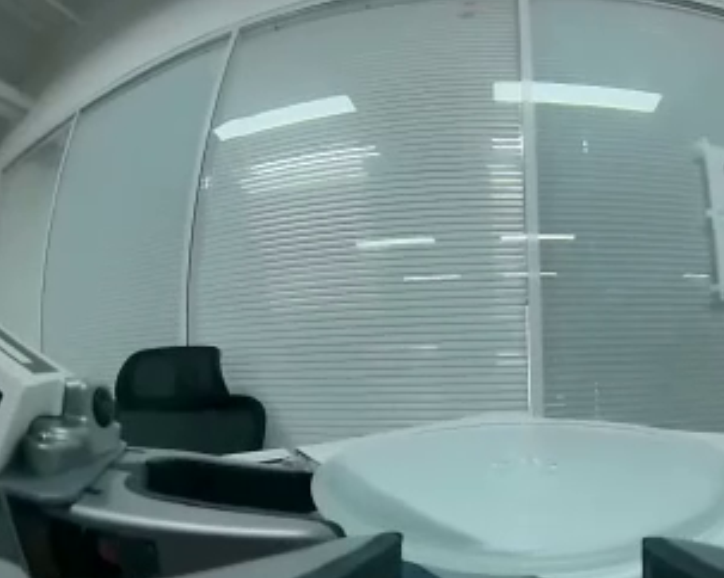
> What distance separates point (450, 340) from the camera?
0.876 metres.
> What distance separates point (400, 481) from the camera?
0.216 metres.
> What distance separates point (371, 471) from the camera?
0.237 metres.
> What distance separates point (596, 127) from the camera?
0.835 metres.
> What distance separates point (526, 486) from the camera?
0.175 metres.
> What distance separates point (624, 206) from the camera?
0.767 metres.
